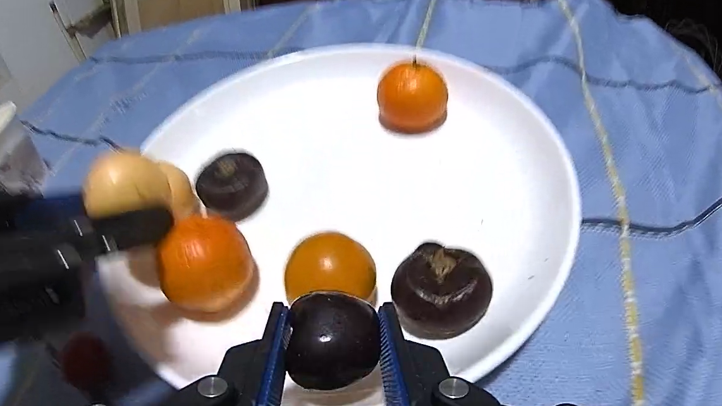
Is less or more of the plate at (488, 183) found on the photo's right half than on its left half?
more
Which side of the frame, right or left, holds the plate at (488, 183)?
right
